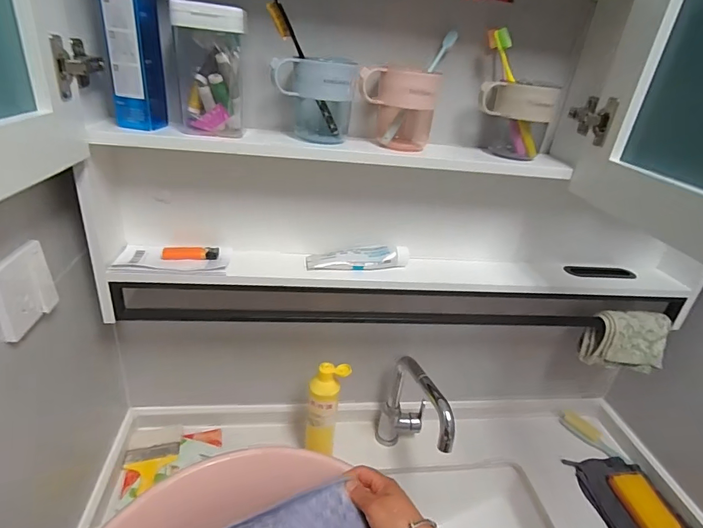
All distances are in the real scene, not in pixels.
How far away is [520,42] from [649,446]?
82.7cm

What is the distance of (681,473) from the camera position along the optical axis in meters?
0.800

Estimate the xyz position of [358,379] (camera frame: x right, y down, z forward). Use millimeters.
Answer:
(16, 255, 915)

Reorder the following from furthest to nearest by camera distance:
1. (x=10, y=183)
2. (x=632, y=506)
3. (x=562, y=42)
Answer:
(x=632, y=506), (x=562, y=42), (x=10, y=183)

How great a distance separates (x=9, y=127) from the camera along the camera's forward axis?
0.368 metres

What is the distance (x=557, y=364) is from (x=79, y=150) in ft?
3.249

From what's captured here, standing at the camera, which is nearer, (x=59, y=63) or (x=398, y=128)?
(x=59, y=63)

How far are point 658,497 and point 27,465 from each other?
3.361 ft

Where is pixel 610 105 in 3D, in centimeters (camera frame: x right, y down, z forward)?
(33.2, -20.2, 53.2)

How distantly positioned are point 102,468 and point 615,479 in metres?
0.946

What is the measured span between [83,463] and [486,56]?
34.24 inches

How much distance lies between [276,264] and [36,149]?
0.330 metres

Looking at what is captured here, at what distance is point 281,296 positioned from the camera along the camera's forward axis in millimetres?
821

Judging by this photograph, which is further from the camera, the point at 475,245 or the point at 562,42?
the point at 475,245

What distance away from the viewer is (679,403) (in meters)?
0.780

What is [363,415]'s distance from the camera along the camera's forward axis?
2.993 feet

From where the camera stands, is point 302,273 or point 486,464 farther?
point 486,464

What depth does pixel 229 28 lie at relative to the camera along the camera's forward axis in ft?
1.596

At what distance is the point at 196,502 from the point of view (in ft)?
1.794

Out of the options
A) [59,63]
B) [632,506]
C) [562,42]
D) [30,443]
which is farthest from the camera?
[632,506]

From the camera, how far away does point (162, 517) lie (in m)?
0.523

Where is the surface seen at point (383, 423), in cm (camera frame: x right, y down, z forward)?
(6.8, 33.8, 88.3)

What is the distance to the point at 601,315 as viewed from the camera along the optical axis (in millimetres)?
748
